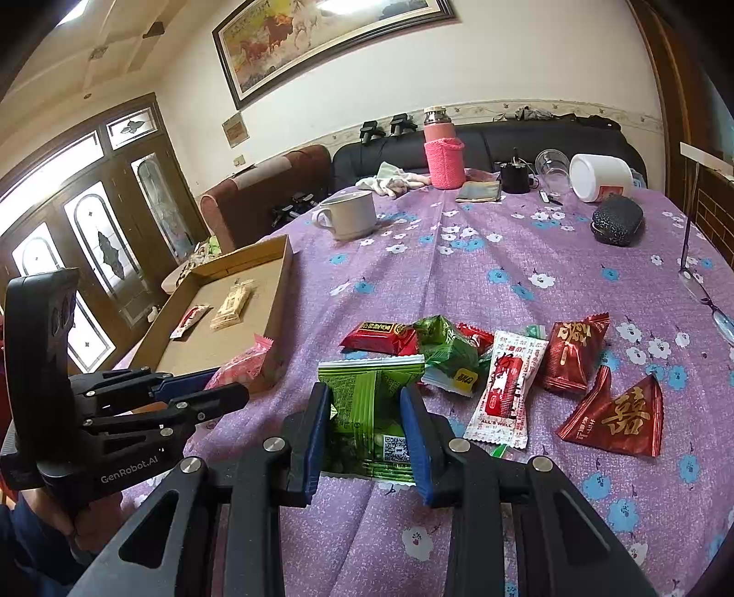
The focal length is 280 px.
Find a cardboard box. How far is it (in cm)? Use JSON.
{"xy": [264, 262], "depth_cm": 46.7}
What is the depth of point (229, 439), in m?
0.194
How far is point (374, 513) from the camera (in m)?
0.129
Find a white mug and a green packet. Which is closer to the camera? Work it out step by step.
White mug: pixel (350, 216), depth ≈ 40.7 cm
Green packet: pixel (365, 440), depth ≈ 10.2 cm
Depths: 10.2 < 40.7
Answer: green packet
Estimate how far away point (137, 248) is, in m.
2.286
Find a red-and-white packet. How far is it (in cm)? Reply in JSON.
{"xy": [498, 419], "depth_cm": 14.6}
